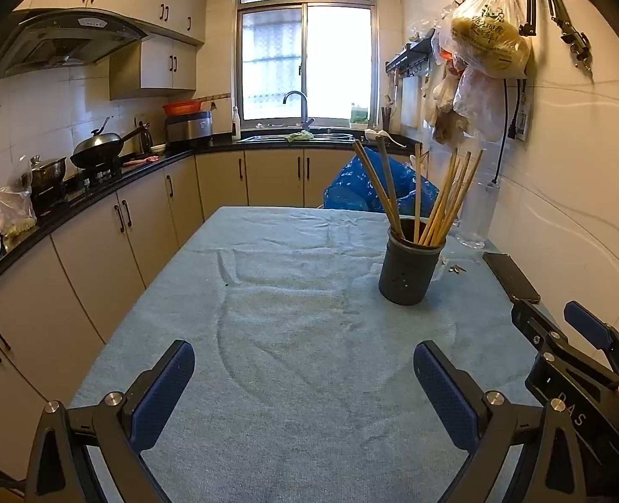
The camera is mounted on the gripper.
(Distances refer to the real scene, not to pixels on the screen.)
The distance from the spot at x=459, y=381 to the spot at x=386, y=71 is 212cm.
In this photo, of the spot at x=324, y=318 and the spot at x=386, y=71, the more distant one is the spot at x=386, y=71.
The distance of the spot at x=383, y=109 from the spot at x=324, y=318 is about 184cm.
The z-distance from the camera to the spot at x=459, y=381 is 7cm.
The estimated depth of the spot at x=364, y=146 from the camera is 142cm.
